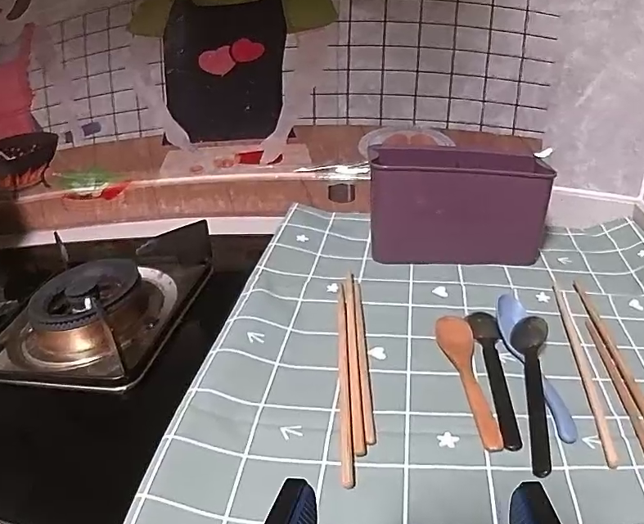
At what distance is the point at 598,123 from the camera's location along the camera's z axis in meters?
0.550

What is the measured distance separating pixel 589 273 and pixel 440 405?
28.4 cm

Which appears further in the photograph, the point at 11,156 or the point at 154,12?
the point at 11,156

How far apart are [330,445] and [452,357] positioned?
125 millimetres

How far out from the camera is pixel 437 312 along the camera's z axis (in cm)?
43.4

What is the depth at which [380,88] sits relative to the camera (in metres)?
0.588

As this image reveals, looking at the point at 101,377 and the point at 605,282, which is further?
the point at 605,282

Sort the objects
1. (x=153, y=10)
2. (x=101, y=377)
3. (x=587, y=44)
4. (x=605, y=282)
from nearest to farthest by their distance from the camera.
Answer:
(x=101, y=377)
(x=605, y=282)
(x=587, y=44)
(x=153, y=10)

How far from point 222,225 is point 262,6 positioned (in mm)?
285

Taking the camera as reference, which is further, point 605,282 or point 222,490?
point 605,282

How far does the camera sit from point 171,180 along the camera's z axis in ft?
2.211

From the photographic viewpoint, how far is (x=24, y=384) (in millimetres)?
367

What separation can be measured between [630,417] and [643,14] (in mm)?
495

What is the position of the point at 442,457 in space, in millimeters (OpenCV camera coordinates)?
(72, 118, 281)

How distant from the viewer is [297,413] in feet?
1.072

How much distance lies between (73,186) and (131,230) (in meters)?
0.148

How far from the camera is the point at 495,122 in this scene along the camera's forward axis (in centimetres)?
57.9

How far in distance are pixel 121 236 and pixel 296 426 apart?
0.453 meters

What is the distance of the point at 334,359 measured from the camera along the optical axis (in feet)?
1.251

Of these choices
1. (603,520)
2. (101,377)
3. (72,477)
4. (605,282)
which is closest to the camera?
(603,520)

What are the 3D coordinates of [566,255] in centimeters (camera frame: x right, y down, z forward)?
(28.0, -1.5, 53.4)

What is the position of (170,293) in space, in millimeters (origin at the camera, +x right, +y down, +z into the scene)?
(-147, 26, 474)

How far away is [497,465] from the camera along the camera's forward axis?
27.0 centimetres
